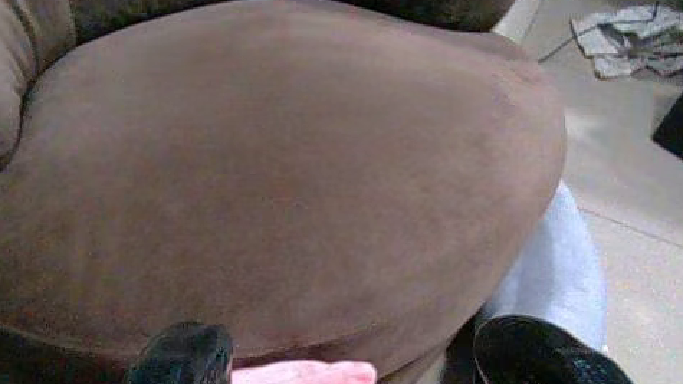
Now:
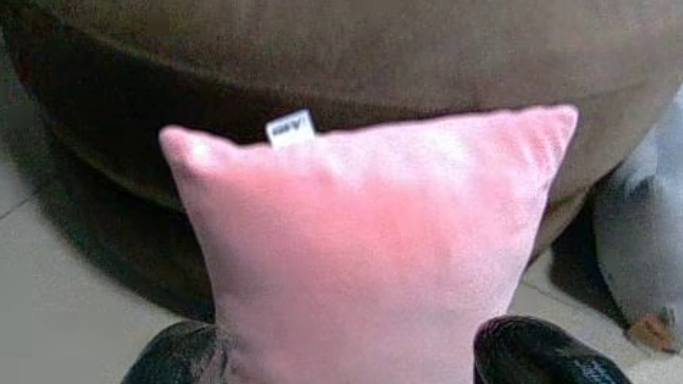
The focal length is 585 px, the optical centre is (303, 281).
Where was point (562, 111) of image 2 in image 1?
[362, 370]
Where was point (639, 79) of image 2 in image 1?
[464, 279]
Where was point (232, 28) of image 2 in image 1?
[68, 299]
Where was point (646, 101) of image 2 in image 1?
[480, 284]
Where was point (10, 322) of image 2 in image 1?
out of view
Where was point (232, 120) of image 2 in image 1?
[78, 372]
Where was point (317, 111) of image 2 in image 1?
hidden
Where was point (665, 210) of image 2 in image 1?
hidden
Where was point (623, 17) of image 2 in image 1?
[441, 235]
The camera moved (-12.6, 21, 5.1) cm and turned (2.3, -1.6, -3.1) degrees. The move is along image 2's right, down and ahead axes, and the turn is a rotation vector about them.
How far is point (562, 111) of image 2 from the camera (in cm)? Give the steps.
In image 1: (362, 370)
Lens distortion: small
Corrected for the turn = (362, 370) rotated by (-2.3, 1.6, 3.1) degrees = (373, 398)
Shift in y = 398 - 111 = 287 px
Pixels from centre = 398 - 281 = 117 px
Depth = (focal length · move down - pixels from centre · move ahead) / shift = (585 · 21 - 117 · 5.1) / 287 = (12285 - 596.7) / 287 = 11688.3 / 287 = 40.7 cm
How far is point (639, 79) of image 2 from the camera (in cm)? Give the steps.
In image 1: (464, 279)
Lens distortion: small
Corrected for the turn = (464, 279) rotated by (-2.3, 1.6, 3.1) degrees = (481, 312)
Shift in y = 312 - 79 = 233 px
Pixels from centre = 312 - 281 = 31 px
Depth = (focal length · move down - pixels from centre · move ahead) / shift = (585 · 21 - 31 · 5.1) / 233 = (12285 - 158.1) / 233 = 12126.9 / 233 = 52.0 cm
